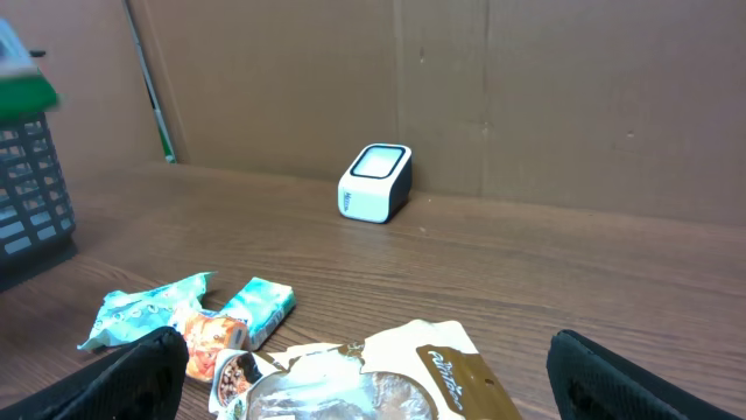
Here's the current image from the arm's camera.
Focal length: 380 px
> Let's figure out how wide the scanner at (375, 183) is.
Roughly 120 mm.
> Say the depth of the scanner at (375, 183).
Its depth is about 563 mm.
